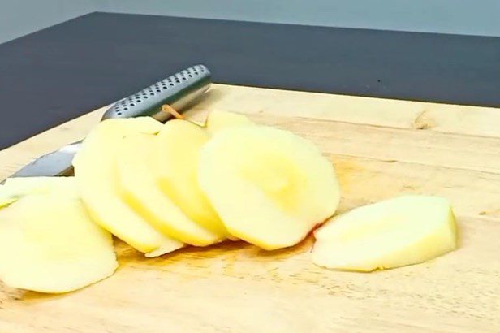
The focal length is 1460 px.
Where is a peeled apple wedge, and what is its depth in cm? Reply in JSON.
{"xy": [386, 235], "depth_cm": 64.4}
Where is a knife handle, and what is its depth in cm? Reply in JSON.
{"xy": [163, 95], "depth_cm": 83.2}
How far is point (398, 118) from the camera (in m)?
0.78
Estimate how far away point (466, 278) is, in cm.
61.4
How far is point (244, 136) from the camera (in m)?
0.69
